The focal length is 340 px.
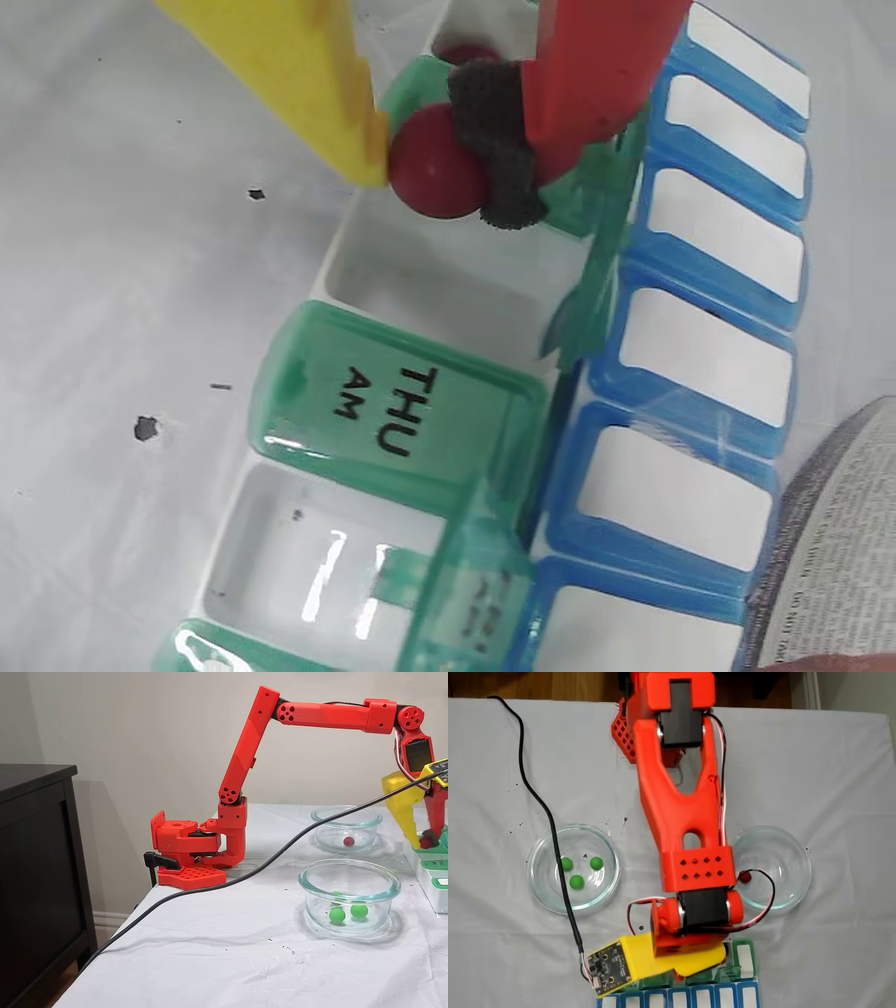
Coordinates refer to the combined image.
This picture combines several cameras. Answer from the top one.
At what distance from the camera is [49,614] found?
101 millimetres

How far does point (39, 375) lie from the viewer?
11.2cm
